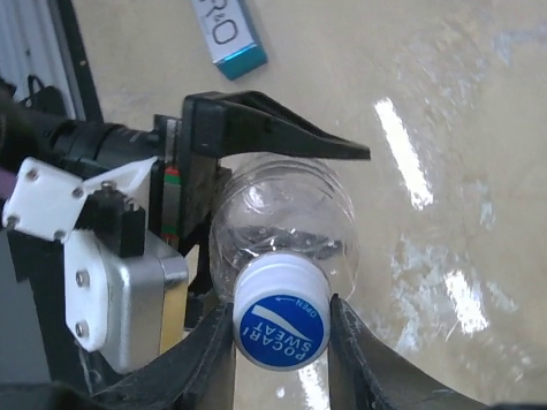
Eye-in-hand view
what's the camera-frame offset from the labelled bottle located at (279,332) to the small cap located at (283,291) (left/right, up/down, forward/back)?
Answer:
0.1cm to the right, 1.1cm up and 0.3cm back
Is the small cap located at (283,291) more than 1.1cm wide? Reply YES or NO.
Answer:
YES
